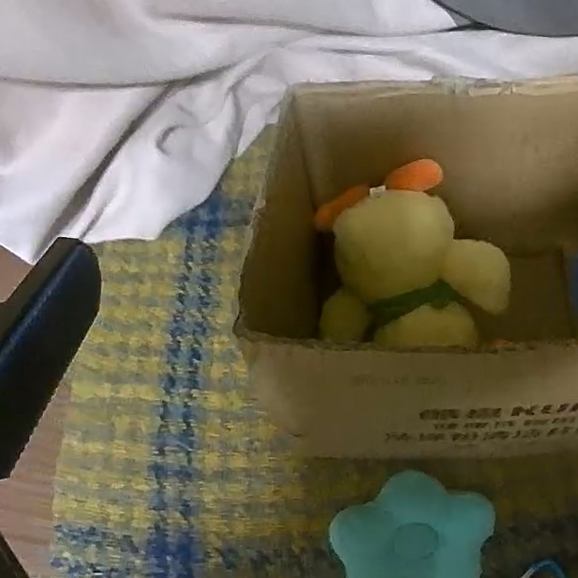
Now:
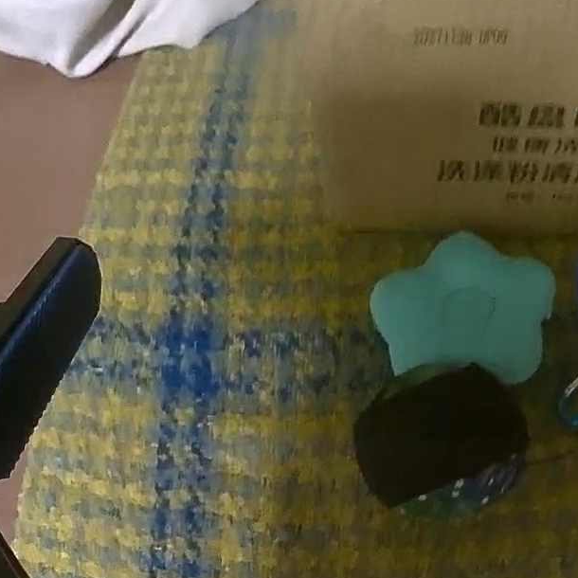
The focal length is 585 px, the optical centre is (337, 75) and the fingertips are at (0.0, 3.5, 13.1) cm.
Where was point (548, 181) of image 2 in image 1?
[488, 439]
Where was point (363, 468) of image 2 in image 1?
out of view
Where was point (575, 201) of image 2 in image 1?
[515, 445]
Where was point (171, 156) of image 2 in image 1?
[141, 369]
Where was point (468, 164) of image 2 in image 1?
[413, 434]
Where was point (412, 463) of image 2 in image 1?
out of view
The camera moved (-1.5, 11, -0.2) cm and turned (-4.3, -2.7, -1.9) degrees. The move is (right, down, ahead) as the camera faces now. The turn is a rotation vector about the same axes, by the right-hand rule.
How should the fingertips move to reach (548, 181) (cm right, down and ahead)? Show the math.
Same point in image 1: (488, 439)
Lens distortion: too large to triangulate
Depth ≈ 24.1 cm
Right of the camera ≈ 9.2 cm
Down from the camera ≈ 4.6 cm
Offset = (right, down, depth) - fingertips = (9.2, 4.6, 24.1) - (0.0, 3.5, 13.1) = (9.2, 1.1, 11.0) cm
Is that point where the fingertips would close? no
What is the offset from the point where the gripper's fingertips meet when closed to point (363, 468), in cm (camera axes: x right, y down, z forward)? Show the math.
Same point in image 1: out of view, so can't triangulate
Depth ≈ 16.8 cm
Right of the camera ≈ 0.9 cm
Down from the camera ≈ 13.5 cm
Offset = (right, down, depth) - fingertips = (0.9, 13.5, 16.8) - (0.0, 3.5, 13.1) = (0.9, 10.0, 3.7) cm
Is that point where the fingertips would close? no
